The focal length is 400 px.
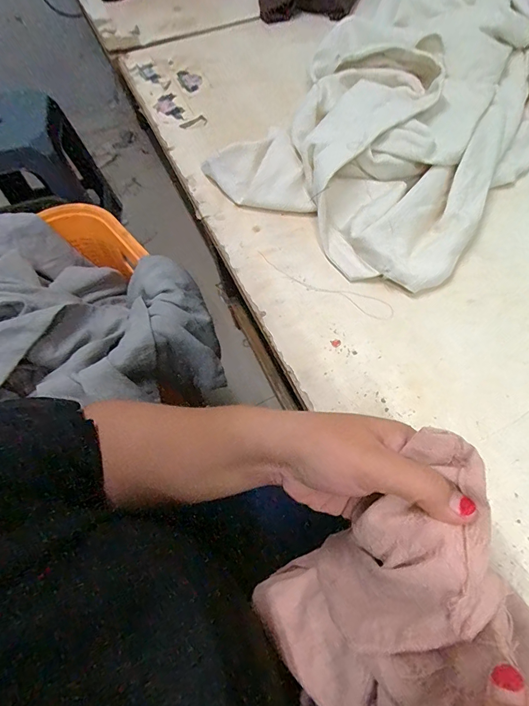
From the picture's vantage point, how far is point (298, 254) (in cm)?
43.3

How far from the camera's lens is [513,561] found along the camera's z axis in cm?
27.4

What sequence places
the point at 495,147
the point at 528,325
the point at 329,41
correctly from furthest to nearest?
the point at 329,41 > the point at 495,147 > the point at 528,325

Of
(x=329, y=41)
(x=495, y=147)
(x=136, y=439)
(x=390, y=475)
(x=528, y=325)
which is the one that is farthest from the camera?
(x=329, y=41)

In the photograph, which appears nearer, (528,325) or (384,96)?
(528,325)

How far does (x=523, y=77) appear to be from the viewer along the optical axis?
51.5 cm

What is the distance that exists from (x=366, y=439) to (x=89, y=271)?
2.190 ft

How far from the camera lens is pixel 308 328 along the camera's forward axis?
386 mm

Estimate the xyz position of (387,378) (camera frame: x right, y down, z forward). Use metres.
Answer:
(0.112, 0.023, 0.351)

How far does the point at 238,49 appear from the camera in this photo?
623 mm

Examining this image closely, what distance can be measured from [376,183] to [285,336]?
0.204 metres

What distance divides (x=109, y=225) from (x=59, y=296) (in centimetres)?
17.8

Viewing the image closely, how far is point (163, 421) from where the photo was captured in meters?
0.306

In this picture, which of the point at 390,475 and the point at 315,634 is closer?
the point at 390,475

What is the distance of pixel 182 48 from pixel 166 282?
0.401 metres

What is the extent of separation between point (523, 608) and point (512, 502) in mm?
92

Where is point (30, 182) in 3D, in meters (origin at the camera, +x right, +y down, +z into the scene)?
(-0.774, -0.567, 1.360)

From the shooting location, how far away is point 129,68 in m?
0.636

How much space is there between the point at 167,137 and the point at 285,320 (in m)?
0.344

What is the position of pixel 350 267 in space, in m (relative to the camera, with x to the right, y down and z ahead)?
(0.091, -0.089, 0.406)

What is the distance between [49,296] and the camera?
2.051 ft

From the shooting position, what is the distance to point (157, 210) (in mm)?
1548

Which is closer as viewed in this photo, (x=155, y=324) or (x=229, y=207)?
(x=229, y=207)
